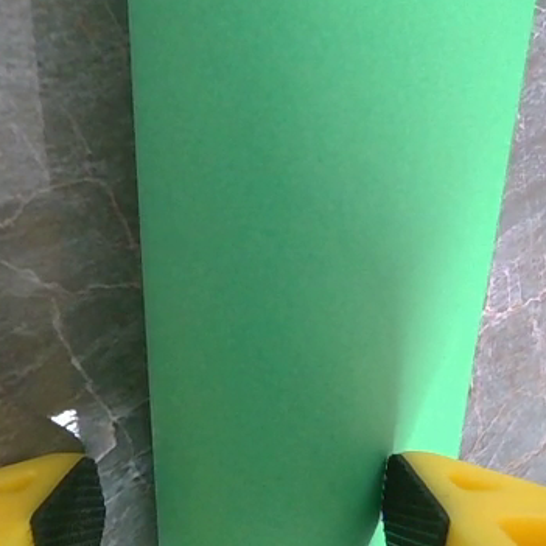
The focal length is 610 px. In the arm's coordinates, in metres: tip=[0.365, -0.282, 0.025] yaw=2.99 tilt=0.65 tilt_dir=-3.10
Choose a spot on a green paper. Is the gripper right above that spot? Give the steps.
Green paper: at (333, 25)
Spot straight below the gripper: (238, 478)
Error right in the image ≈ 0.006 m
Error up in the image ≈ 0.065 m
Image right, in the arm's axes = (cos(yaw), sin(yaw)) = (cos(2.99), sin(2.99)) = (-0.989, 0.151)
Image up, in the arm's axes = (-sin(yaw), cos(yaw)) = (-0.151, -0.989)
Move = error right * image right + error up * image up = 0.006 * (-0.989, 0.151) + 0.065 * (-0.151, -0.989) = (-0.016, -0.063) m
Target = tip + move = (0.365, -0.282) + (-0.016, -0.063) = (0.349, -0.345) m
Length of the move = sqrt((-0.016)^2 + (-0.063)^2) = 0.065 m
Lined up (within 0.02 m)? 0.065 >= 0.02, so no
